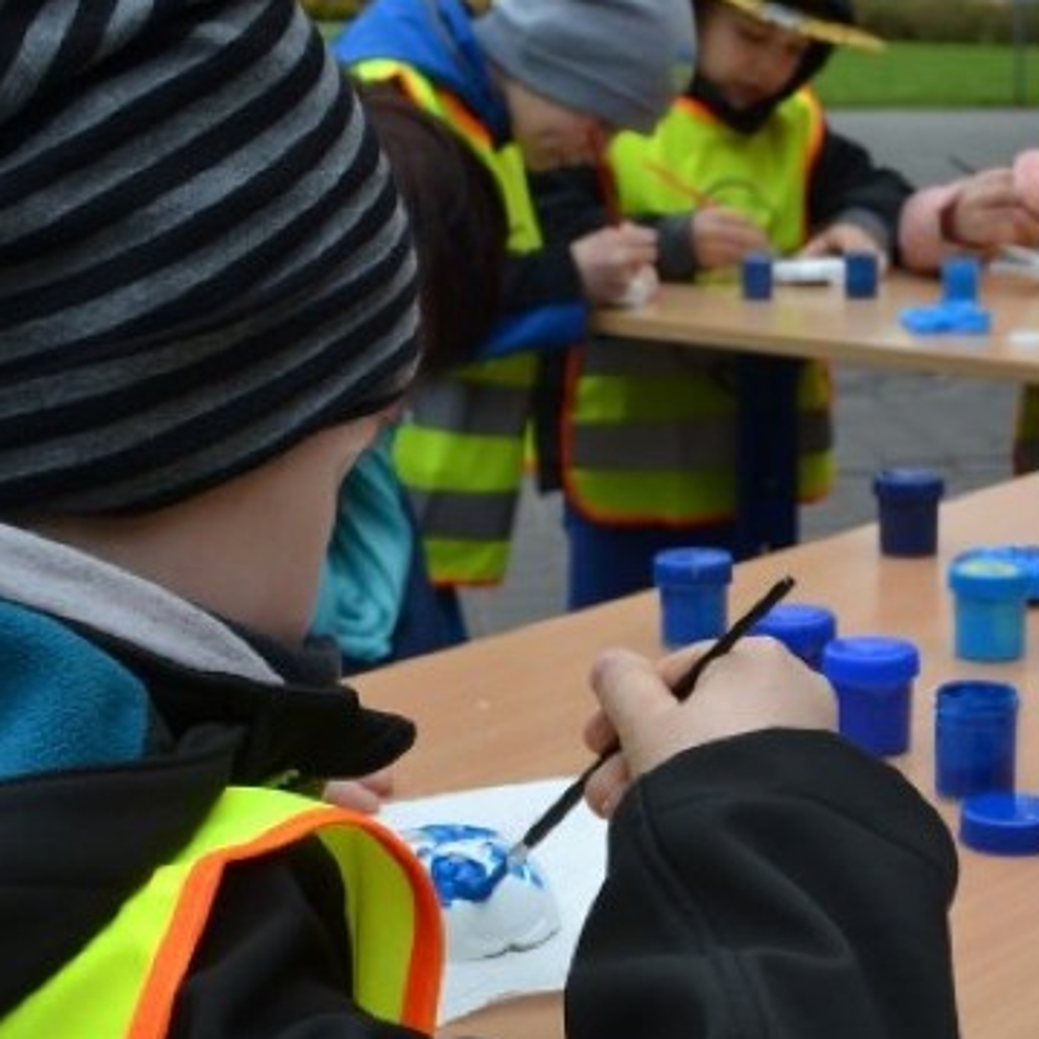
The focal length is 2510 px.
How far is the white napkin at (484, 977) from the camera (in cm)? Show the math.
Edges: (484, 787), (544, 995)
Actual span ≈ 14.4 cm
Span in the image = √((544 - 484)² + (995 - 787)²) = 216 px
Distance from the camera = focal length × actual span / span in the image = 2510 × 14.4 / 216 = 167.3 cm
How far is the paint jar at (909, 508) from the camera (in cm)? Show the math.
Edges: (908, 467), (908, 560)
Actual span ≈ 9.1 cm
Span in the image = 560 - 467 = 93 px
Distance from the camera = focal length × actual span / span in the image = 2510 × 9.1 / 93 = 245.6 cm
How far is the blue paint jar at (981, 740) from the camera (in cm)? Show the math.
Edges: (975, 679), (975, 796)
Actual span ≈ 8.4 cm
Span in the image = 796 - 679 = 117 px
Distance from the camera = focal length × actual span / span in the image = 2510 × 8.4 / 117 = 180.2 cm
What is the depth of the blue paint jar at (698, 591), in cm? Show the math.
Edges: (692, 546), (692, 645)
Actual span ≈ 8.7 cm
Span in the image = 645 - 546 = 99 px
Distance from the camera = focal length × actual span / span in the image = 2510 × 8.7 / 99 = 220.6 cm
